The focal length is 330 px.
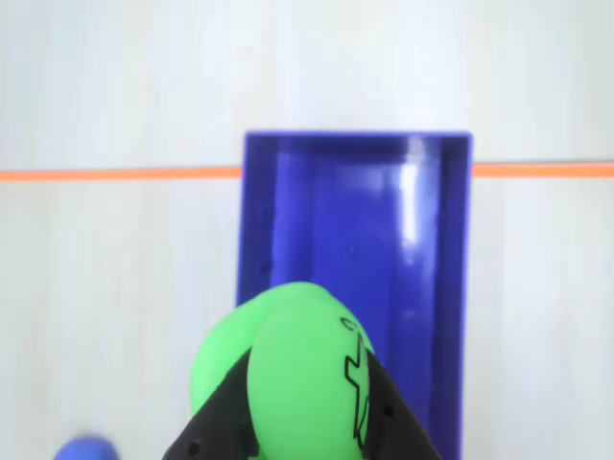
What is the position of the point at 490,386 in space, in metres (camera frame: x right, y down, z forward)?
(0.125, 0.080, 0.198)

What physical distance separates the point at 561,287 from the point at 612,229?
47 millimetres

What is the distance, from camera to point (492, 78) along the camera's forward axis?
22.4 centimetres

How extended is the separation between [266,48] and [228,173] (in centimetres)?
10.2

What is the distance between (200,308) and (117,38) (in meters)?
0.24

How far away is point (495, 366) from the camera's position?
19.9cm

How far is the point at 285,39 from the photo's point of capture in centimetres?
25.6

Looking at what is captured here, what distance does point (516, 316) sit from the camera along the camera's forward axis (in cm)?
20.2

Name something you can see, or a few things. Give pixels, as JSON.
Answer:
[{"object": "green duck", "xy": [296, 382]}, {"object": "long dark-blue box", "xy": [385, 220]}]

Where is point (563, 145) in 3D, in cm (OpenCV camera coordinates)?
(17.9, -6.8, 21.0)

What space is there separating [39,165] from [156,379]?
217 mm

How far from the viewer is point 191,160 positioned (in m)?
0.26

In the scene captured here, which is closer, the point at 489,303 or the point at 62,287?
the point at 489,303

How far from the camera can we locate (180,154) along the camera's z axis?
26.6 centimetres

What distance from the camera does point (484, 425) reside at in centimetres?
19.5

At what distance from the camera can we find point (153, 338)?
0.26 m

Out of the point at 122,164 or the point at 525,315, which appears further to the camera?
the point at 122,164
